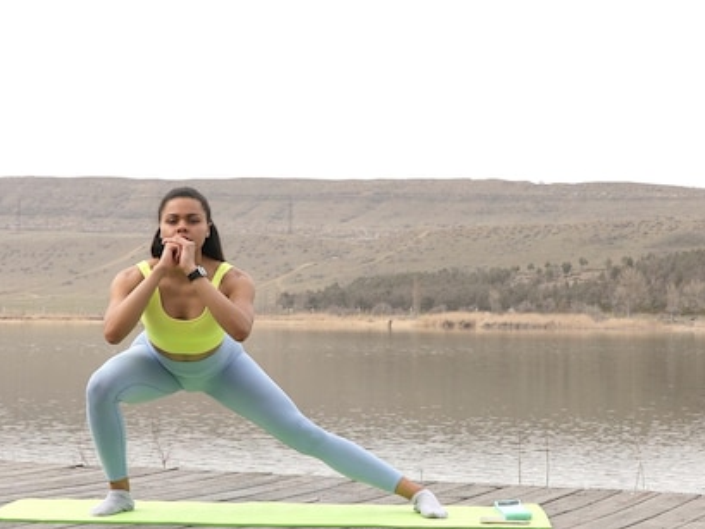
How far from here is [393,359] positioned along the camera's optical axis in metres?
43.9

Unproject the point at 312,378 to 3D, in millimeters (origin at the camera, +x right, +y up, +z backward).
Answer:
(-966, -2770, -34158)

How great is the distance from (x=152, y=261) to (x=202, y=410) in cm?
1847

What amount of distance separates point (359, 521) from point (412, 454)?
12.7 m

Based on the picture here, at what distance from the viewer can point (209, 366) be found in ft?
20.7

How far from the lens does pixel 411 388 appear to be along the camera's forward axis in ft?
103

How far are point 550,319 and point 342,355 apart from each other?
32.8 m

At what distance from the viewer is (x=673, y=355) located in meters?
48.9

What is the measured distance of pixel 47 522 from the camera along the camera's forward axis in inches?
248

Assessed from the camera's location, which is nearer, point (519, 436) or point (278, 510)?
point (278, 510)

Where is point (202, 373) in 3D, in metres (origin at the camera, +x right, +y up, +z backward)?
(-0.68, -0.49, -6.33)

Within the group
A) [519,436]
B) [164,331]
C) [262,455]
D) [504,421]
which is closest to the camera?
[164,331]

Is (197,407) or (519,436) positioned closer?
(519,436)

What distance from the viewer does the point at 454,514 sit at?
6.60 meters

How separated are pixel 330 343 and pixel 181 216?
50472mm

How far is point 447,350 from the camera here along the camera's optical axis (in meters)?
50.2

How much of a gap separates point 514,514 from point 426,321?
2891 inches

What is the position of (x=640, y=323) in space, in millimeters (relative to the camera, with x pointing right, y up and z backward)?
(15507, -3161, -76540)

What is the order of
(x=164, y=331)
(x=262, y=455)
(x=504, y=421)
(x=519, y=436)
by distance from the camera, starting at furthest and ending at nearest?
(x=504, y=421), (x=519, y=436), (x=262, y=455), (x=164, y=331)

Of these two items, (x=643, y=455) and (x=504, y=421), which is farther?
(x=504, y=421)

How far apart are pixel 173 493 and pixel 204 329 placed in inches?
59.3

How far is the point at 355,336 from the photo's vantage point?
67035mm

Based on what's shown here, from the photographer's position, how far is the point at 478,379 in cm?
3445
